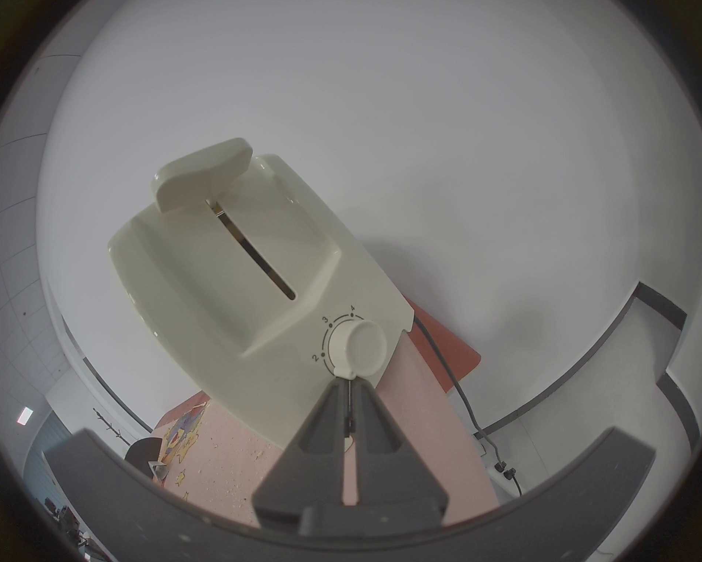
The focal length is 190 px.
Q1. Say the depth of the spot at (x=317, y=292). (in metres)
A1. Roughly 0.098 metres.

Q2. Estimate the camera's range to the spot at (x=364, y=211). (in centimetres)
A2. That's 25.1 centimetres.

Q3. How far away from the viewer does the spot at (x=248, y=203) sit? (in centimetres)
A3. It's about 8.9 centimetres away.

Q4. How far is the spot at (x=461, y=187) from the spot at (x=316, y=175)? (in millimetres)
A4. Looks like 201 millimetres.

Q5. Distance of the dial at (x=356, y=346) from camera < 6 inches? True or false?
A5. true

